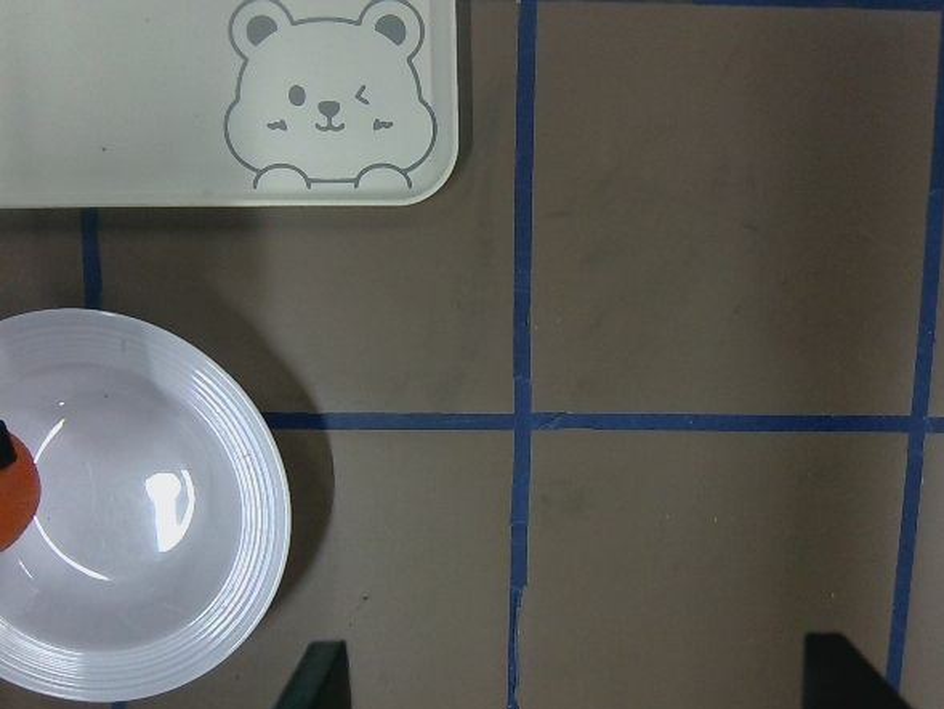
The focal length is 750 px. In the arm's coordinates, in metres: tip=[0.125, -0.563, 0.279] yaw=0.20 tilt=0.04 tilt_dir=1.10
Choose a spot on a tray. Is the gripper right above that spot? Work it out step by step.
Tray: at (140, 103)
Spot straight below the gripper: (525, 445)
Offset right in the picture ≈ -0.207 m
Offset up in the picture ≈ 0.196 m
Picture right, in the arm's axes = (cos(yaw), sin(yaw)) = (cos(0.20), sin(0.20)) = (0.980, 0.199)
Picture up, in the arm's axes = (-sin(yaw), cos(yaw)) = (-0.199, 0.980)
Move = offset right * picture right + offset up * picture up = -0.207 * (0.980, 0.199) + 0.196 * (-0.199, 0.980) = (-0.242, 0.151) m
New position = tip + move = (0.125, -0.563) + (-0.242, 0.151) = (-0.117, -0.412) m
Distance to move = sqrt((-0.242)^2 + 0.151^2) = 0.285 m
Lined up (within 0.02 m)? 0.285 >= 0.02, so no
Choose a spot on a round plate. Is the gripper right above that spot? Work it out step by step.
Round plate: at (145, 570)
Spot straight below the gripper: (525, 445)
Offset right in the picture ≈ -0.227 m
Offset up in the picture ≈ -0.069 m
Picture right, in the arm's axes = (cos(yaw), sin(yaw)) = (cos(0.20), sin(0.20)) = (0.980, 0.199)
Picture up, in the arm's axes = (-sin(yaw), cos(yaw)) = (-0.199, 0.980)
Move = offset right * picture right + offset up * picture up = -0.227 * (0.980, 0.199) + (-0.069) * (-0.199, 0.980) = (-0.209, -0.113) m
New position = tip + move = (0.125, -0.563) + (-0.209, -0.113) = (-0.084, -0.676) m
Distance to move = sqrt((-0.209)^2 + (-0.113)^2) = 0.238 m
Lined up (within 0.02 m)? 0.238 >= 0.02, so no
